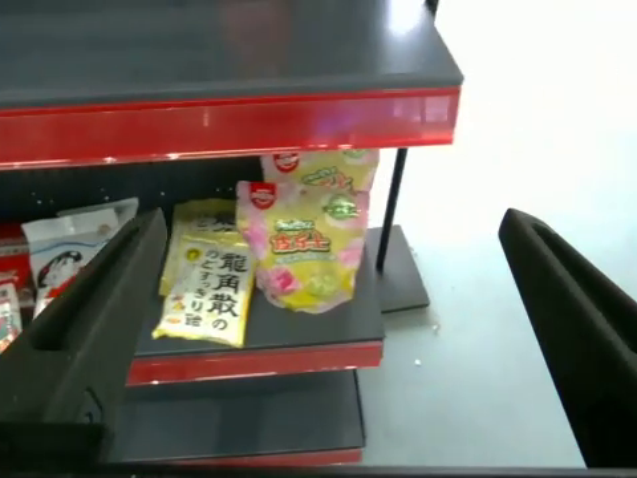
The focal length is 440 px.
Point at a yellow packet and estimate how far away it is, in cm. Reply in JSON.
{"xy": [300, 221], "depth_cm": 56.8}
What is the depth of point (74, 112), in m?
0.292
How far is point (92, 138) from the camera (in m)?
0.300
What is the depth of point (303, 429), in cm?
94.0
